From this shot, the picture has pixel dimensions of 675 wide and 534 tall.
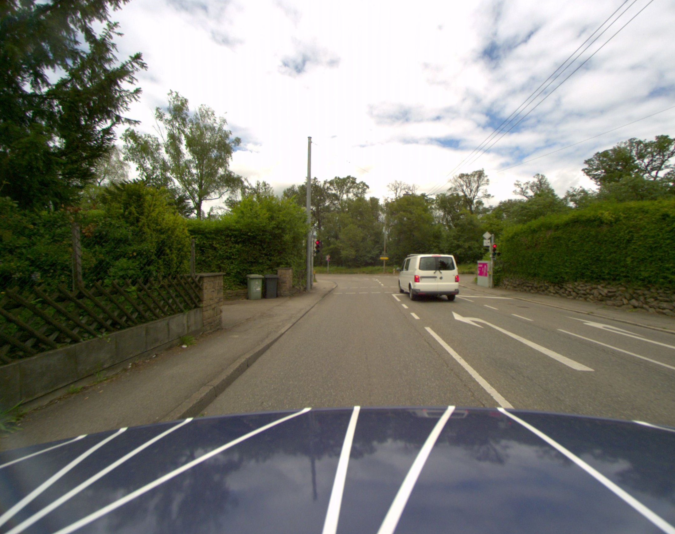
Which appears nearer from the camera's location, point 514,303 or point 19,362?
point 19,362

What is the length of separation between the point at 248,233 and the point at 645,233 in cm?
1405

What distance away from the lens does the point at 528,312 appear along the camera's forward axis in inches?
369

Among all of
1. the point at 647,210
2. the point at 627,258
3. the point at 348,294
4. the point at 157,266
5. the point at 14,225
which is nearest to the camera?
the point at 14,225

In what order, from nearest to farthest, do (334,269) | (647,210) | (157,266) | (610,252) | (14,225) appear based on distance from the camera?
1. (14,225)
2. (157,266)
3. (647,210)
4. (610,252)
5. (334,269)

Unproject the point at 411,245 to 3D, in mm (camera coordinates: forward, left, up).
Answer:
(47373, -13035, 3724)

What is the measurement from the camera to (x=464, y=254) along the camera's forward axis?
4442 cm

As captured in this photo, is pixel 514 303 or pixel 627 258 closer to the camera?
pixel 627 258

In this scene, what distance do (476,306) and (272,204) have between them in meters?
9.66

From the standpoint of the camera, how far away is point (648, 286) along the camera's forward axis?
8.38 meters

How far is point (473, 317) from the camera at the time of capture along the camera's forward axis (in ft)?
27.2

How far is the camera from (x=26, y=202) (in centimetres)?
424

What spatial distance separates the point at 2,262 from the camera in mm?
3605

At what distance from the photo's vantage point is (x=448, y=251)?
4556 centimetres

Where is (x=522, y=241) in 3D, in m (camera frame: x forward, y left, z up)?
(14.55, -10.17, 1.39)

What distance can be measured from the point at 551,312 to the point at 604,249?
3125 mm

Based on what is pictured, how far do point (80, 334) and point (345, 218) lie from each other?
178ft

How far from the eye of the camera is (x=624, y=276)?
913 cm

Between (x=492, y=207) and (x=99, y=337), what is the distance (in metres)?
80.7

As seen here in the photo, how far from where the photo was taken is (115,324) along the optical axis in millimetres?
3897

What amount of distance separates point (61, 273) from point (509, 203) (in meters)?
83.0

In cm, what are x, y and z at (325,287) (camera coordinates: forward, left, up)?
(2034, 75, -147)

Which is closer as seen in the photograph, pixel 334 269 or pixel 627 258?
pixel 627 258
